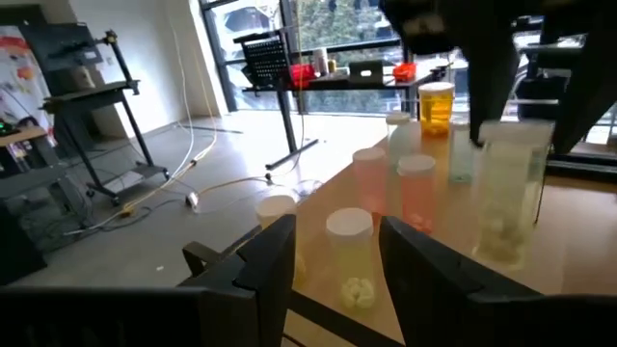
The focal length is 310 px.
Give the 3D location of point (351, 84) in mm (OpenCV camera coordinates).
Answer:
(292, -670, 2271)

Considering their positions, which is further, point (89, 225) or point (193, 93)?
point (193, 93)

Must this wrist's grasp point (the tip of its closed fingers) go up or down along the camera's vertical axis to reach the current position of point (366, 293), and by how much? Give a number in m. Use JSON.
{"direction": "down", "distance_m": 0.054}

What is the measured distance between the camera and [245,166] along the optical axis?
338.3 cm

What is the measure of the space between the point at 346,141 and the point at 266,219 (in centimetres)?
339.9

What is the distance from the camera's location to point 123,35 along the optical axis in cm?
463.0

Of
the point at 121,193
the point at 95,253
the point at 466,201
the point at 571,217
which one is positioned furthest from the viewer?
the point at 121,193

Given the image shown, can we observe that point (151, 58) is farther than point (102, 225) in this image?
Yes

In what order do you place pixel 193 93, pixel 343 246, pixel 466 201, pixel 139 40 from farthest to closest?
pixel 193 93, pixel 139 40, pixel 466 201, pixel 343 246

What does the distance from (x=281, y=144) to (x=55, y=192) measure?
2323mm

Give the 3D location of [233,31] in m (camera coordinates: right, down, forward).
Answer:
(-1.187, -2.226, 4.766)

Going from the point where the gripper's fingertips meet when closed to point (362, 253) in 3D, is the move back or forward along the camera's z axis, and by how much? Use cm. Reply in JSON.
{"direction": "forward", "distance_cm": 7.9}

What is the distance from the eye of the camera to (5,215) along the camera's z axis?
2125 mm

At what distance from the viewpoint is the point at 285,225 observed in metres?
0.095

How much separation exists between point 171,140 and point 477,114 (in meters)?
5.195

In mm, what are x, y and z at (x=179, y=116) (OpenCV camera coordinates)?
(-2317, -1064, 5490)

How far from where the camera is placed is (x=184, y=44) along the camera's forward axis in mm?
5091

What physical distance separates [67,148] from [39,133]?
1.294 m

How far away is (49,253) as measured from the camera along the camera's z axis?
7.647 ft

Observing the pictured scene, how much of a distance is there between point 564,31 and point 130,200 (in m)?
3.454

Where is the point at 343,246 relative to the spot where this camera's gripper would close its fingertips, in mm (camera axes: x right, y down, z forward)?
(9, 21, 72)

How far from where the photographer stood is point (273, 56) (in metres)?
2.840

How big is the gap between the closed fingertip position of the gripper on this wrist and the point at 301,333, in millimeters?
108

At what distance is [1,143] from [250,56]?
80.80 inches

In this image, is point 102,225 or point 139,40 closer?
point 102,225

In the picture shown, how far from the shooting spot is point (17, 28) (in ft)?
9.548

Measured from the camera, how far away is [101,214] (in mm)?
2843
